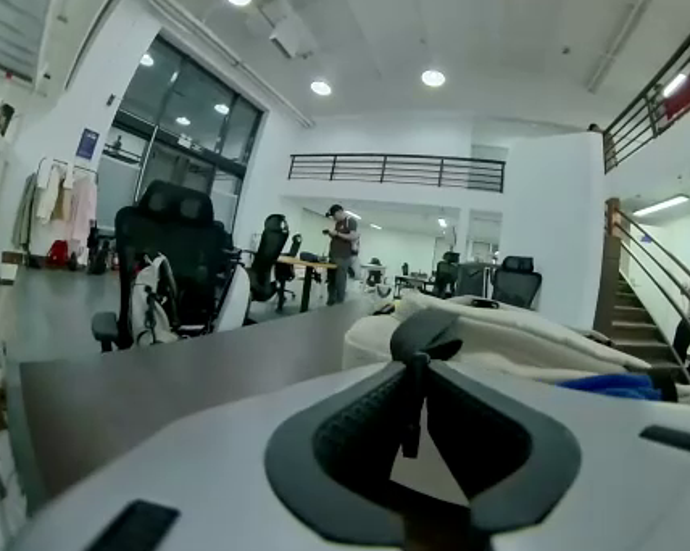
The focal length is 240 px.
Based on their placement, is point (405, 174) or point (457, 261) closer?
point (457, 261)

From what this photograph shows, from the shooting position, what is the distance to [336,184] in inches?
244.74

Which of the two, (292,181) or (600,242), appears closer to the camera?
(600,242)

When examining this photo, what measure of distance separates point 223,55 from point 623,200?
8.127m

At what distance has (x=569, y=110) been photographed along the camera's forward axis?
10.586 ft

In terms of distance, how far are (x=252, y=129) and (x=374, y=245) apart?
15.679ft

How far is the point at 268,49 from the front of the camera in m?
4.266

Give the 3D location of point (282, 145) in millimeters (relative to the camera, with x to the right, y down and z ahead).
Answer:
(-1879, -3536, 6363)

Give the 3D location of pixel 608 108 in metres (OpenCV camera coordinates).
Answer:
(6.017, -3.943, 2.684)

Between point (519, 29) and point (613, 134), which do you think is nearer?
point (613, 134)

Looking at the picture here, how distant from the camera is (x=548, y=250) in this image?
1.671 m

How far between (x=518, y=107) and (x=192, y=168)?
760.5cm

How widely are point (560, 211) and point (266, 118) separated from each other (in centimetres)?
681.8

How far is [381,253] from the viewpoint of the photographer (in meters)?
7.435

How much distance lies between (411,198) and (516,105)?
11.722 ft

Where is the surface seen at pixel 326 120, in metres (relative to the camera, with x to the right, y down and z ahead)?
(-0.759, -4.571, 6.510)

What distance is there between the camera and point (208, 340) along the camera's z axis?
0.456 metres

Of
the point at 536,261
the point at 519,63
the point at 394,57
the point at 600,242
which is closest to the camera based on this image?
the point at 600,242

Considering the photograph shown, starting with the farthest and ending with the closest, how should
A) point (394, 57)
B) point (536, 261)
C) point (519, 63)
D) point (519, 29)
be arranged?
point (394, 57) → point (519, 63) → point (519, 29) → point (536, 261)

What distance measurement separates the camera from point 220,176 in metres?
5.412

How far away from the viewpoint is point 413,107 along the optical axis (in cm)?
556.5

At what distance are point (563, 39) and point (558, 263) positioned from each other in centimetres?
507.7

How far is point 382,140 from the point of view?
226.67 inches
